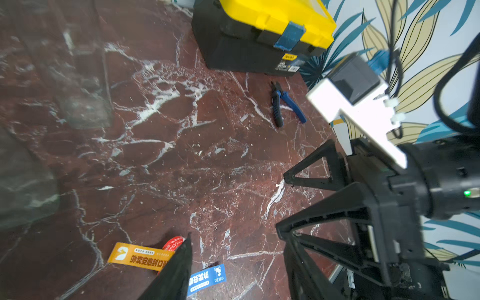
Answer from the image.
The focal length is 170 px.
Relative to the gripper's fingertips, the yellow-lidded toolbox near column 252, row 35 is positioned 2.7 cm right, 12.8 cm up and 35.0 cm forward.
The TCP reaches the orange label near column 145, row 257 after a tool-frame translation of 11.8 cm left, 12.2 cm down and 6.9 cm forward.
